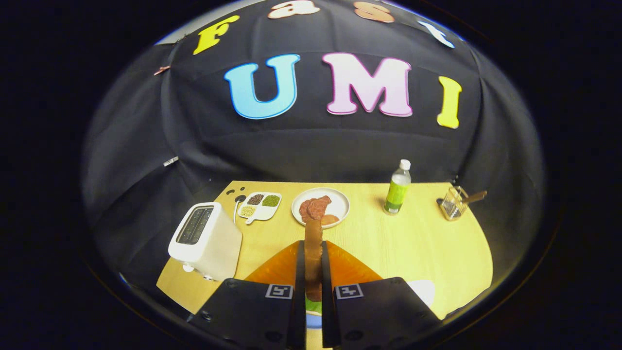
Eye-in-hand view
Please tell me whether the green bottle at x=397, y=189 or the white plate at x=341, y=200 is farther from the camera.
The more distant is the white plate.
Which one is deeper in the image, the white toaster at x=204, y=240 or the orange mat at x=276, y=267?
The white toaster is the farther one.
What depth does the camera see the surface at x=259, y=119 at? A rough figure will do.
23 inches.
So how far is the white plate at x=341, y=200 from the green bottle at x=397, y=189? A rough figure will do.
~8 inches
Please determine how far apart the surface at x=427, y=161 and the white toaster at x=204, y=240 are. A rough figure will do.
Just about 35 inches.
